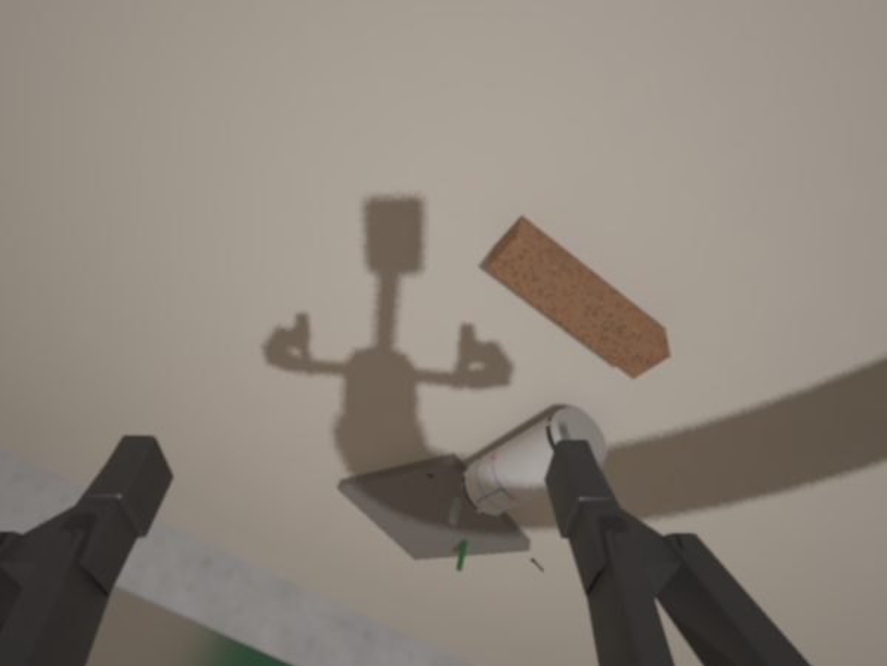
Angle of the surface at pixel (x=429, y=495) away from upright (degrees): 90
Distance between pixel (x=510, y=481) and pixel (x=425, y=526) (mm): 201
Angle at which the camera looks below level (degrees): 50
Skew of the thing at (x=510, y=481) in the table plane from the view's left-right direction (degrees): 54
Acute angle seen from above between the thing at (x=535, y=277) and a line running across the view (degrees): 35
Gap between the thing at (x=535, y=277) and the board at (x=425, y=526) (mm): 206
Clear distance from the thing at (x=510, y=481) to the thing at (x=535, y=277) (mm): 66
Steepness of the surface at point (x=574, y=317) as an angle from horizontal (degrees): 0
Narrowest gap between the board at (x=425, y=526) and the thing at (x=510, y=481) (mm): 11
